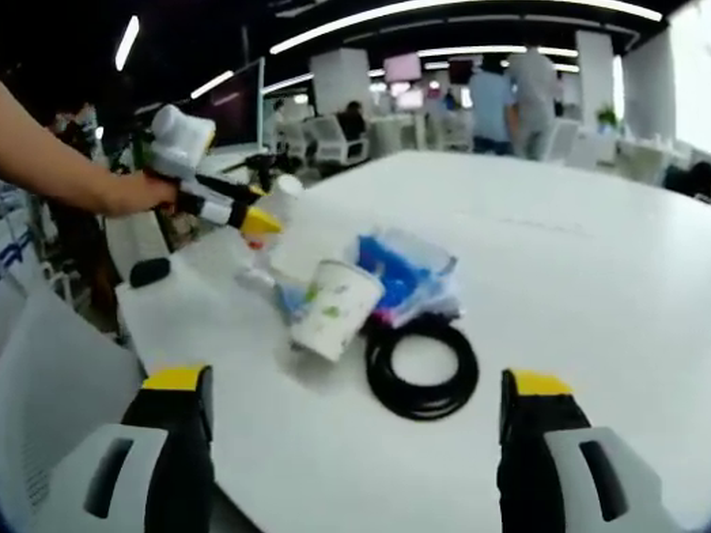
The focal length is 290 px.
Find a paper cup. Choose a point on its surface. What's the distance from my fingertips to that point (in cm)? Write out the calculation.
Where the fingertips would meet: at (374, 361), depth: about 12.8 cm
Paper cup: at (345, 293), depth: about 24.6 cm
Forward = object depth - fingertip depth = 24.6 - 12.8 = 11.8 cm
Right of the fingertips: about -1.5 cm
Down from the fingertips: about -1.3 cm
Total distance = sqrt(forward^2 + right^2 + down^2) = sqrt(11.8^2 + (-1.5)^2 + (-1.3)^2) = 12.0 cm
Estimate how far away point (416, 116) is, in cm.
355.8
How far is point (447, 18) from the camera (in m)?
3.735
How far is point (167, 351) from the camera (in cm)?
28.8
